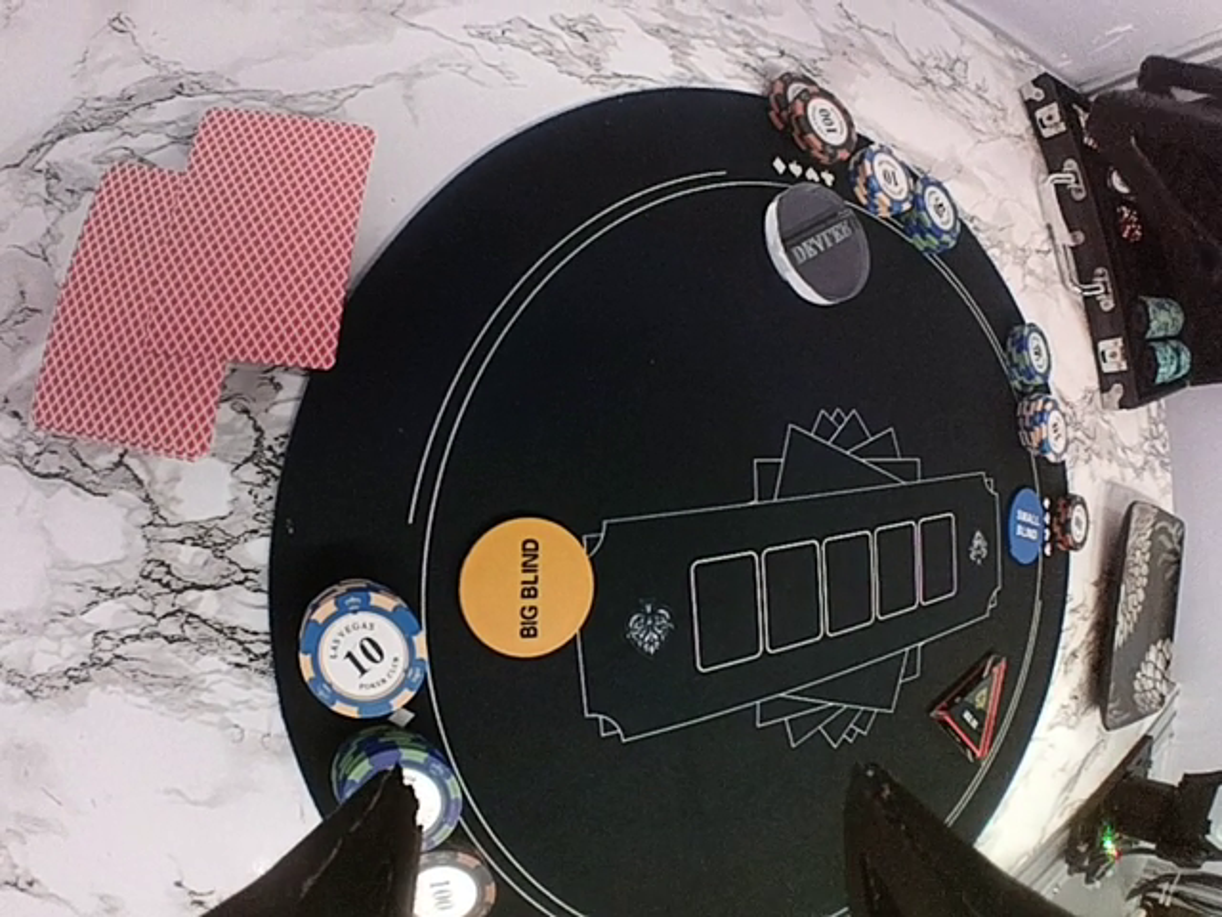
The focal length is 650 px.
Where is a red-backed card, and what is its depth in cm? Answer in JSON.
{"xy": [117, 392], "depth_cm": 15.3}
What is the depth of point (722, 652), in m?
0.257
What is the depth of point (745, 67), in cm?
28.4
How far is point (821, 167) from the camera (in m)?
0.298
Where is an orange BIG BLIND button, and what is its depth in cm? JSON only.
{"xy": [527, 574], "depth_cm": 22.0}
